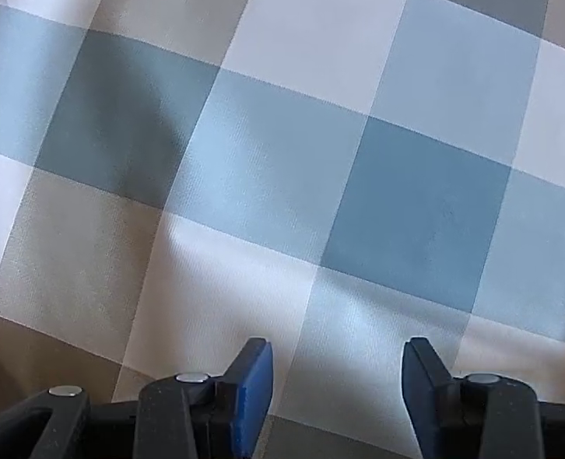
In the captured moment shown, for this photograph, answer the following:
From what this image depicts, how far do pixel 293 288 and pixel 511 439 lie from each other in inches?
5.68

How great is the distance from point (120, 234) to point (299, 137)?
0.264ft

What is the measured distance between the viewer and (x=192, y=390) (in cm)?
10.5

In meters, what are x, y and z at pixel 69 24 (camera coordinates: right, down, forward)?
(-0.095, -0.088, 0.231)

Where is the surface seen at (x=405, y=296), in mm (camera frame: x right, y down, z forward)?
(48, 26, 220)

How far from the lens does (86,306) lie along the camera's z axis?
0.723ft

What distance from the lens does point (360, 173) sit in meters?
0.225

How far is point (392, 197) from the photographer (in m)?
0.224

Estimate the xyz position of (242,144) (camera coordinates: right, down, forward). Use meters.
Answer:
(-0.016, -0.033, 0.225)

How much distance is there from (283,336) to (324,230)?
0.143ft

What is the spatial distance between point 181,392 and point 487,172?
170mm

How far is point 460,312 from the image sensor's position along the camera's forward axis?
21.9 centimetres

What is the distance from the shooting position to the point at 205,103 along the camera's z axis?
0.743ft

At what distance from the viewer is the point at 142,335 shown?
218 mm

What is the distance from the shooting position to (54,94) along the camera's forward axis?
0.228 metres

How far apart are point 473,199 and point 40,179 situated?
17.8 centimetres

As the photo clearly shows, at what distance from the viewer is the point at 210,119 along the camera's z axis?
226 millimetres

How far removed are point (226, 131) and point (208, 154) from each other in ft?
0.039
